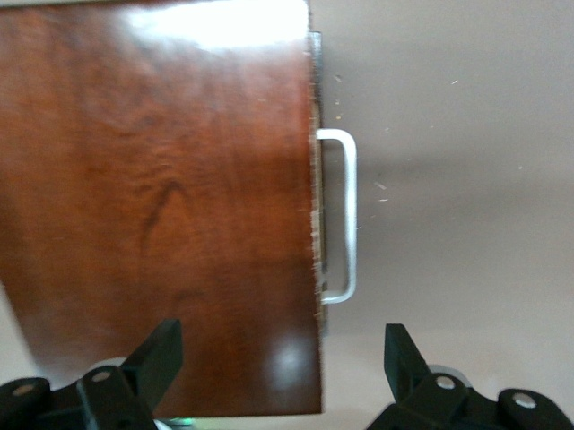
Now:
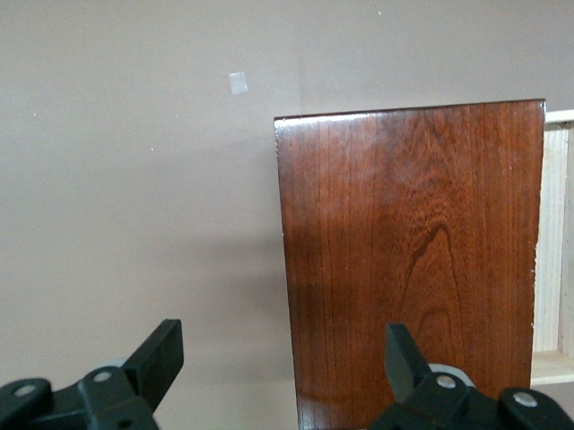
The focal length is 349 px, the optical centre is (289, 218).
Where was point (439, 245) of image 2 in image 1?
[176, 211]
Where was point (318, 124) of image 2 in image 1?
out of view
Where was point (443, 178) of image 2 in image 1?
[164, 116]
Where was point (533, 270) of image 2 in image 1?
[310, 248]
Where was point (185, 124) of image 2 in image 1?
out of view
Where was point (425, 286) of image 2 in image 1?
[167, 264]
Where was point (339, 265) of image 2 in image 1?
[48, 235]
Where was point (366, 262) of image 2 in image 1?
[82, 232]
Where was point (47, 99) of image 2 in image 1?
out of view
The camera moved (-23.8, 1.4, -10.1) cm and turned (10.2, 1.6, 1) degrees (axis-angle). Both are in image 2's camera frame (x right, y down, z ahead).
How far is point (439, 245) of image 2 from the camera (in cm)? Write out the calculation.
Same point in image 1: (176, 211)
Lens distortion: small
Corrected for the turn = (176, 211) rotated by (-10.2, -1.6, -1) degrees = (164, 276)
Parallax in x = 164 - 439 = -275 px
Pixels from centre = 164 - 289 = -125 px
Depth = (focal length * move right - pixels from centre * move ahead) / parallax = (349 * (-23.8) - (-125) * (-10.1)) / (-275) = (-8306.2 - 1262.5) / (-275) = -9568.7 / (-275) = 34.8 cm
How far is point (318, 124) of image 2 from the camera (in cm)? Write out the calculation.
Same point in image 1: out of view, so can't triangulate
Estimated depth ≈ 32.5 cm
